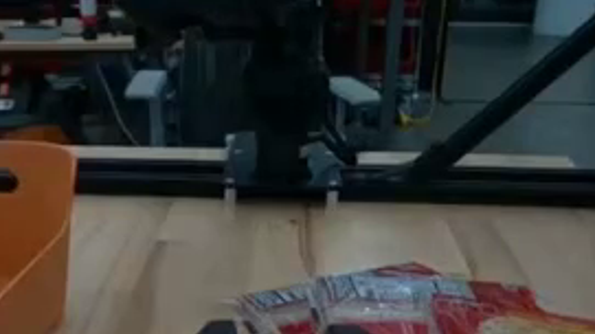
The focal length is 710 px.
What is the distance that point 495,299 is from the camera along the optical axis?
50.6 centimetres

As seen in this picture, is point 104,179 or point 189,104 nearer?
point 104,179

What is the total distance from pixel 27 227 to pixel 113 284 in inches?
3.38

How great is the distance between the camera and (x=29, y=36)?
2859 millimetres

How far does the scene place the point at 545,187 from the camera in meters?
0.76

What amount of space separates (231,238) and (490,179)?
0.981 ft

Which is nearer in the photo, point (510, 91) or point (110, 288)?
point (110, 288)

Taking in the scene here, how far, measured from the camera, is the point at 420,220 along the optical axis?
71.1 cm

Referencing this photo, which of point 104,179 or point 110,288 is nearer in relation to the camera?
point 110,288

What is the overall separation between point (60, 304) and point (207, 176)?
30.6 cm

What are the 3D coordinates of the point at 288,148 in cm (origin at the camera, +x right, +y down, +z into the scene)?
(-1.1, -1.9, 76.0)

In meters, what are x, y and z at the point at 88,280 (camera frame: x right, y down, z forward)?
(-0.172, 0.093, 0.565)

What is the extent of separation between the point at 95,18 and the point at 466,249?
2528 mm

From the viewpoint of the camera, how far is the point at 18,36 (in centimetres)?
285.7

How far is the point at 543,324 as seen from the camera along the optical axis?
47.5 cm

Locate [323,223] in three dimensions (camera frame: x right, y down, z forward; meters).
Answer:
(0.024, 0.055, 0.697)

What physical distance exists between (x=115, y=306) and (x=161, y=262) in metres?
0.08

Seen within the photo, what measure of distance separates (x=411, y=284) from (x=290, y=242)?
15.6cm

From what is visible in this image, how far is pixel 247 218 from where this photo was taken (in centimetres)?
70.3

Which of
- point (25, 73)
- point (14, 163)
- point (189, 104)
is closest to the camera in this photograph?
point (14, 163)

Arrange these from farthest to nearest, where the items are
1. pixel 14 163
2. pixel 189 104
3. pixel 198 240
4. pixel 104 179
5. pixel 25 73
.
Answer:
1. pixel 25 73
2. pixel 189 104
3. pixel 104 179
4. pixel 198 240
5. pixel 14 163

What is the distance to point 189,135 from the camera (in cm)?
236.5

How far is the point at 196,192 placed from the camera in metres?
0.76
